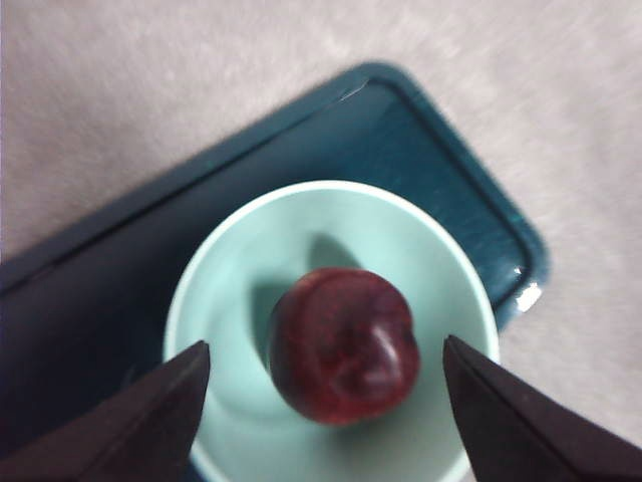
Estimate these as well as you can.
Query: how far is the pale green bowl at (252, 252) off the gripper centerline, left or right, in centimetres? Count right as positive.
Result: -3.5
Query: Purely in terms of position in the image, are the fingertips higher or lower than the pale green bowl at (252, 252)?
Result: lower
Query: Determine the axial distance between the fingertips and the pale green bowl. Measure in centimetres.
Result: 8.3
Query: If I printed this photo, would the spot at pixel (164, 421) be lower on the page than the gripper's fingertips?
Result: yes
